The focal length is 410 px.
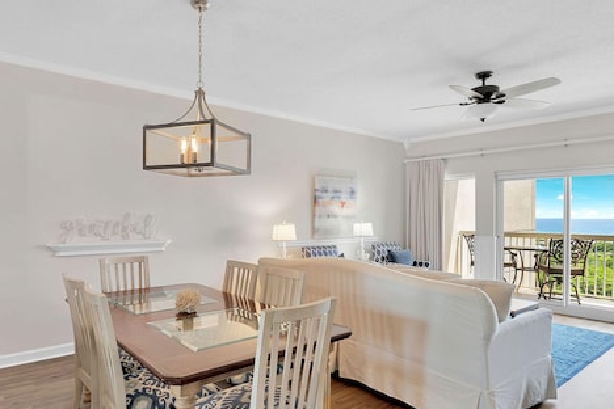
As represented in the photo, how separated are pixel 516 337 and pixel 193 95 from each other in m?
3.76

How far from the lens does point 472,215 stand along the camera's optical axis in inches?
270

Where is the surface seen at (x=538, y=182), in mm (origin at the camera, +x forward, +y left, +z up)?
(6021, -3266, 298)

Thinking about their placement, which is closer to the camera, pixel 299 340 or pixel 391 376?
pixel 299 340

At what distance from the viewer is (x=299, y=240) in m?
5.63

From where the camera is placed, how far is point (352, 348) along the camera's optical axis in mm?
3166

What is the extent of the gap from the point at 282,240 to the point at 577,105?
13.1ft

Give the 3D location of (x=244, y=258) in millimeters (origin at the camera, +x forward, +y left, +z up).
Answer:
(4972, 779, -677)

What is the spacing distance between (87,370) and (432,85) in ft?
13.1

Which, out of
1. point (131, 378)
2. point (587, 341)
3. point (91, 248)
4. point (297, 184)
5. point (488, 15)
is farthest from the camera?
point (297, 184)

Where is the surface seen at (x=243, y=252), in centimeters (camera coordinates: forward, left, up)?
(495, 79, -59)

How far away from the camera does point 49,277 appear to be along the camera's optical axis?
3.47m

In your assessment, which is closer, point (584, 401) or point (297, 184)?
point (584, 401)

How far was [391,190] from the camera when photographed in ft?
23.3

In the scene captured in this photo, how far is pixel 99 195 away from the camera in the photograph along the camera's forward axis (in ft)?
12.3

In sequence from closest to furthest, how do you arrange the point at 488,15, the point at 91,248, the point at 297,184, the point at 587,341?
the point at 488,15, the point at 91,248, the point at 587,341, the point at 297,184

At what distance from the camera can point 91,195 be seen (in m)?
3.71

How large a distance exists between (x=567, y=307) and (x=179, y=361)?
5.77 m

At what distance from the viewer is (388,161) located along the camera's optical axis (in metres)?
7.07

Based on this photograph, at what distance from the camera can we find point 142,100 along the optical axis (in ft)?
13.5

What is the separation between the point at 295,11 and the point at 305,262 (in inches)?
74.6

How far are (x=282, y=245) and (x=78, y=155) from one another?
264 cm

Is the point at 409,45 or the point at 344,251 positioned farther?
the point at 344,251
